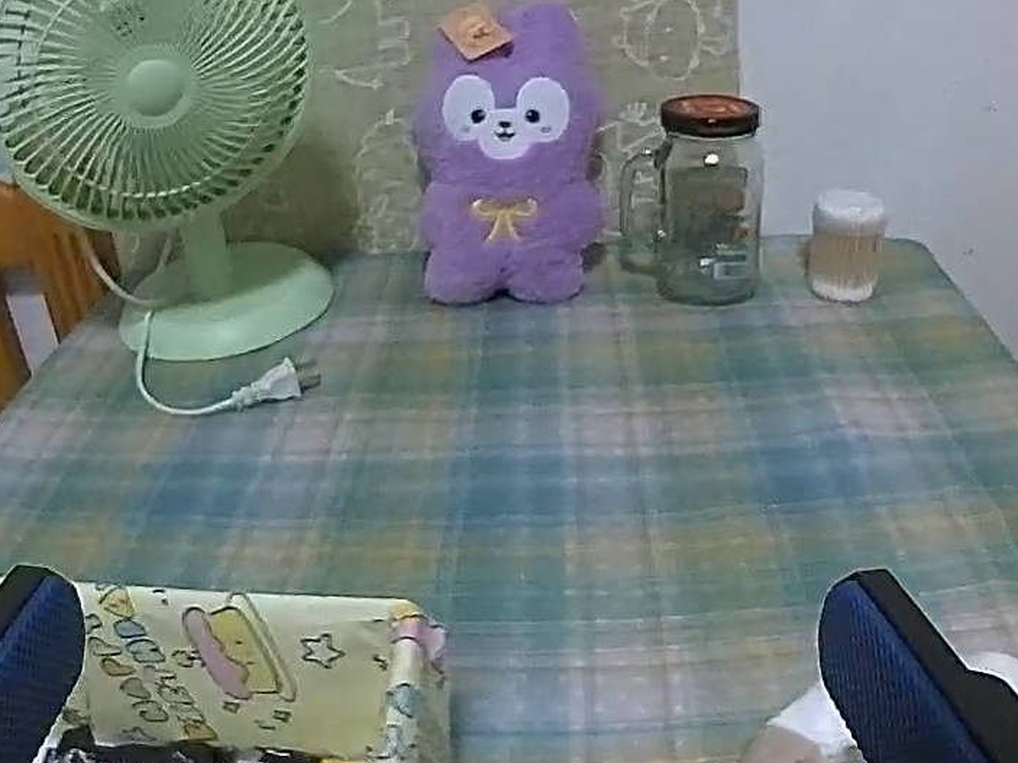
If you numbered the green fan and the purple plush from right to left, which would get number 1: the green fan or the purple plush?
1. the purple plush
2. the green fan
1
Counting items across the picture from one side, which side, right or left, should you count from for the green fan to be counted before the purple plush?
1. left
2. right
1
